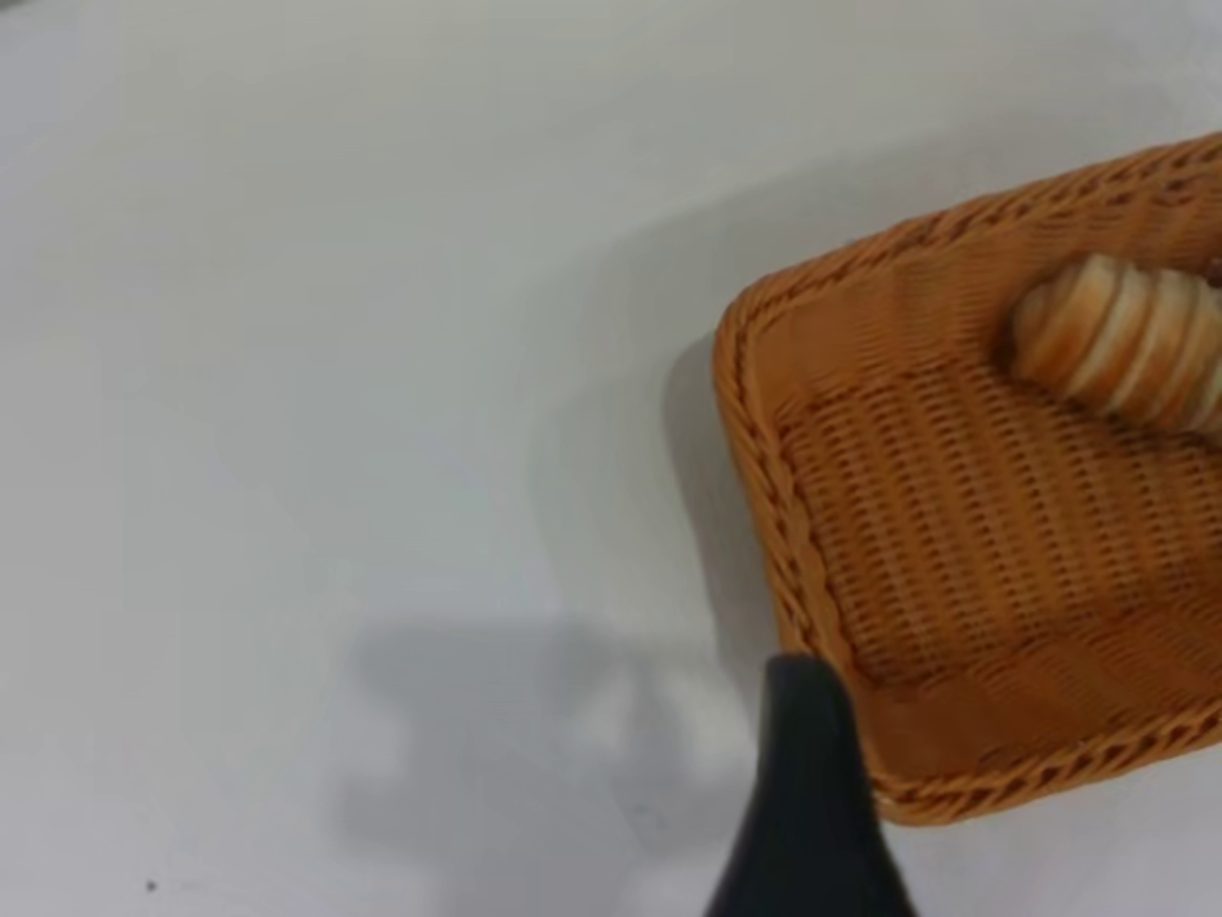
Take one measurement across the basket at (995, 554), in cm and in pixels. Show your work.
True size ≈ 21.0 cm
Edge pixels: (953, 209), (1106, 777)
Size in pixels = √((1106 - 953)² + (777 - 209)²) = 588 px
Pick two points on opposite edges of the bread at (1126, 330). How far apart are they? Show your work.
True size ≈ 5.7 cm
Edge pixels: (1109, 412), (1139, 270)
Size in pixels = √((1139 - 1109)² + (412 - 270)²) = 145 px
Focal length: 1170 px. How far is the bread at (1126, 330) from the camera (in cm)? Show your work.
Depth = focal length · true size / size in pixels = 1170 · 5.7 / 145 = 46.0 cm
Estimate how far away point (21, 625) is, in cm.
48.2
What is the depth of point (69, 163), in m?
0.514
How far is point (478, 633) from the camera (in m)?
0.492
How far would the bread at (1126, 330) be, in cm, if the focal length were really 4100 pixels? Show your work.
Depth = focal length · true size / size in pixels = 4100 · 5.7 / 145 = 161.2 cm
